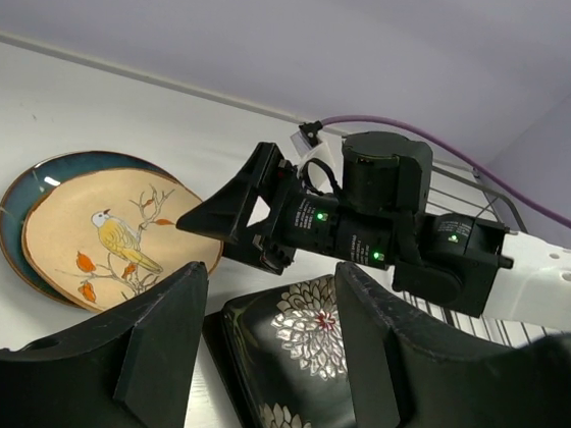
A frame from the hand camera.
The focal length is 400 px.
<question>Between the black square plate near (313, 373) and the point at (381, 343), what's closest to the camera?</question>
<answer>Should be the point at (381, 343).</answer>
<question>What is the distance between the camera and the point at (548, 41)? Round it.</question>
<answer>It's roughly 76 centimetres from the lens.</answer>
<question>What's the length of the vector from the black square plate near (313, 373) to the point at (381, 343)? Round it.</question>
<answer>Estimated: 38 centimetres.</answer>
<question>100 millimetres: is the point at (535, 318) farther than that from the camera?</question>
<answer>Yes.</answer>
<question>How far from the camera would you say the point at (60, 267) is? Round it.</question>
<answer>The depth is 39 centimetres.</answer>
